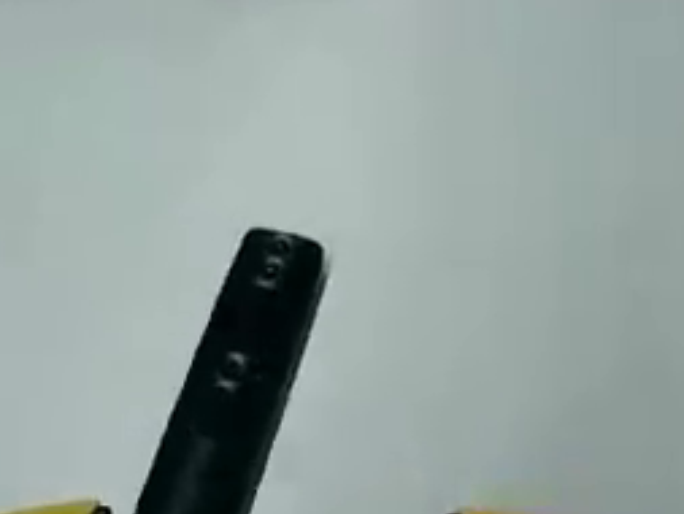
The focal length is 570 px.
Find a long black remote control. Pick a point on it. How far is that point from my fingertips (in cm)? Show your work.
Where the fingertips would meet: at (270, 440), depth ≈ 12.4 cm
Long black remote control: at (204, 480), depth ≈ 19.8 cm
Forward = object depth - fingertip depth = 19.8 - 12.4 = 7.4 cm
Right of the fingertips ≈ -2.6 cm
Down from the fingertips ≈ 4.7 cm
Distance = sqrt(forward^2 + right^2 + down^2) = sqrt(7.4^2 + (-2.6)^2 + 4.7^2) = 9.1 cm
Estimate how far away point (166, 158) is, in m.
0.295
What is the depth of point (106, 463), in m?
0.212
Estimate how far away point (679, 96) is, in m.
0.297
